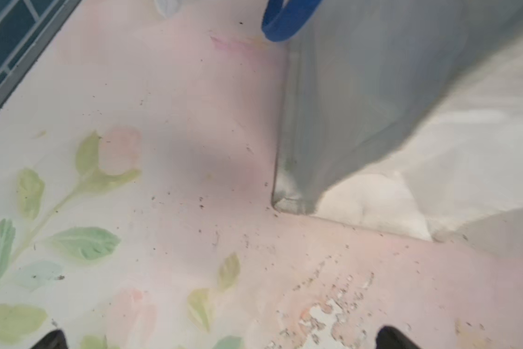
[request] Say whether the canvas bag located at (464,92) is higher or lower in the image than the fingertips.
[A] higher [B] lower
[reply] [A] higher
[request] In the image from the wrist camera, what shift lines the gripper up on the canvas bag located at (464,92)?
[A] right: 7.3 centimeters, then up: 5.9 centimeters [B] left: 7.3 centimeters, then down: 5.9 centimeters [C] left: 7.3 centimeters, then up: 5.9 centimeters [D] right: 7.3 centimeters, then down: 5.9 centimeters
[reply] [A] right: 7.3 centimeters, then up: 5.9 centimeters
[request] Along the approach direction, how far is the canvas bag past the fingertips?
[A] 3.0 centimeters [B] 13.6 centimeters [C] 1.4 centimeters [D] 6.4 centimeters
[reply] [A] 3.0 centimeters
